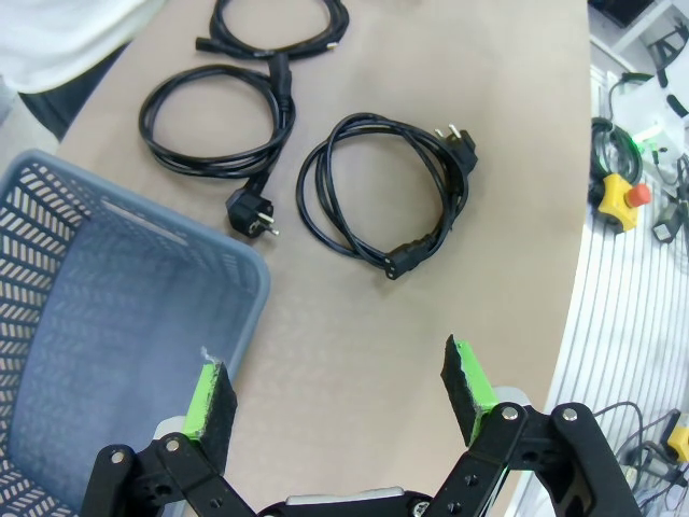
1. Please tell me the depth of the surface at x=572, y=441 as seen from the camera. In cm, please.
roughly 8cm
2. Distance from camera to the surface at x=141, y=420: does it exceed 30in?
no
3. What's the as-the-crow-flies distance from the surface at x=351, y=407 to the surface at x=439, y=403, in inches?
roughly 3in
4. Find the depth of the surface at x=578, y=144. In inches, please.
roughly 18in
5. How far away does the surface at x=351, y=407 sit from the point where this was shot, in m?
roughly 0.34m
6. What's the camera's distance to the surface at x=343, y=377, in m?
roughly 0.34m
